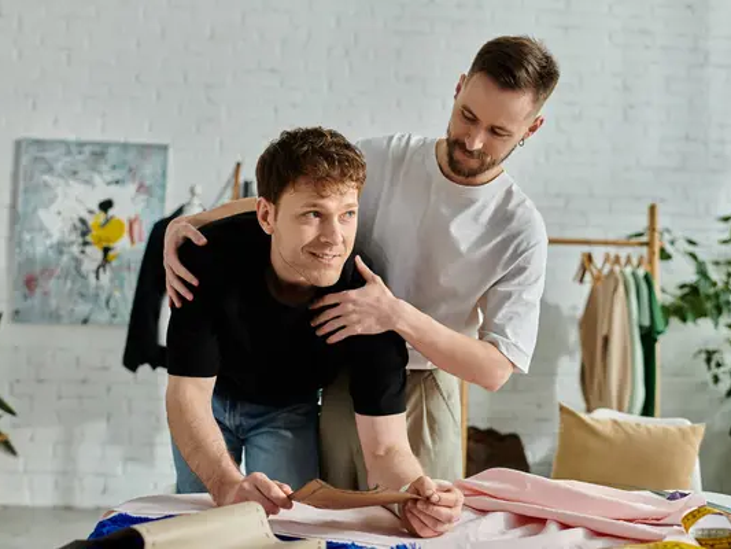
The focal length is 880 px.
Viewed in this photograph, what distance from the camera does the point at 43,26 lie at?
4.60m

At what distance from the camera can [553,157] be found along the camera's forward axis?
469 cm

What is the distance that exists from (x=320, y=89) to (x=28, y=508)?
265 cm

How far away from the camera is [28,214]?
4.58m

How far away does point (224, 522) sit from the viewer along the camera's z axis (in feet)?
4.31

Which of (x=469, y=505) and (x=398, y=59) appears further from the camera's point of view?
(x=398, y=59)

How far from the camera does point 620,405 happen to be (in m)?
4.12

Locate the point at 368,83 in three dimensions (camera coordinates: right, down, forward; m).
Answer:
(0.01, -1.02, 4.65)

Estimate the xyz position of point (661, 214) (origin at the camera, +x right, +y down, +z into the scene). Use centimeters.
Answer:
(160, -32, 473)

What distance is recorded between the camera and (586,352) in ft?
13.9

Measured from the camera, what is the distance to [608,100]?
4.70 m

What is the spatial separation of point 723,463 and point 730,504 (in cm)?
205

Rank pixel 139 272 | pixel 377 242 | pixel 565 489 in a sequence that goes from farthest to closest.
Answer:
pixel 139 272, pixel 377 242, pixel 565 489

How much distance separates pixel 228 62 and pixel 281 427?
9.81 ft

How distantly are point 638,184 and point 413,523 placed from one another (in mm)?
3562

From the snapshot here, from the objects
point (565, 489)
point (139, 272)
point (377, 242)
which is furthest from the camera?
point (139, 272)

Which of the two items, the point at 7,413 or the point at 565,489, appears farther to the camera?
the point at 7,413

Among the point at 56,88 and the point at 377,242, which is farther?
the point at 56,88

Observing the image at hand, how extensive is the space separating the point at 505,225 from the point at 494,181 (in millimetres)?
112

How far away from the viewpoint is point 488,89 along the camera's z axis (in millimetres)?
1960

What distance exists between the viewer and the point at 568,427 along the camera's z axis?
3.62 metres

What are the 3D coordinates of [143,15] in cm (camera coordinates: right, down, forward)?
(-117, -136, 460)

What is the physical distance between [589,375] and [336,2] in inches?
91.4
